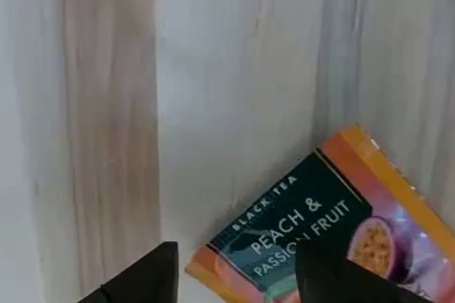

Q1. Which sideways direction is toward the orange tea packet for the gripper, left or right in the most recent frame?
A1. right

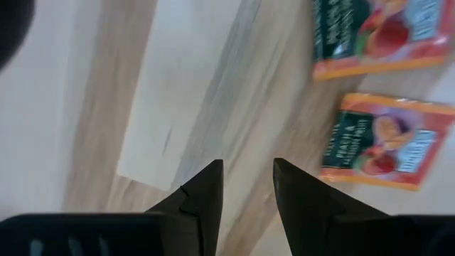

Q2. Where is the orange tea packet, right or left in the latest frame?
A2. right

